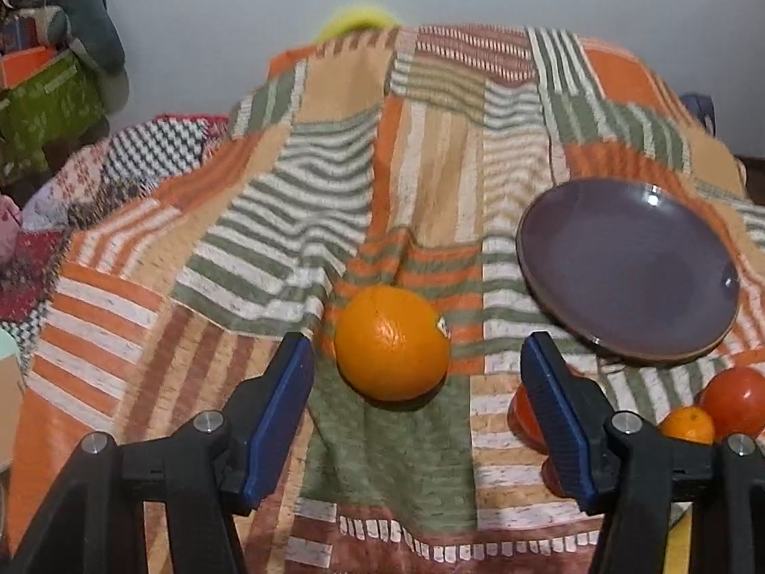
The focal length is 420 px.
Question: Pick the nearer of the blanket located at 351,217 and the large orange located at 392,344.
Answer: large orange

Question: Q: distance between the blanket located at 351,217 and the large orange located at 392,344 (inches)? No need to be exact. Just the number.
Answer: 7

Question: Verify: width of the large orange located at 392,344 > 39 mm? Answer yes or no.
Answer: Yes

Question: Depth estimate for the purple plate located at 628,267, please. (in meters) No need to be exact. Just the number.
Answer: 0.30

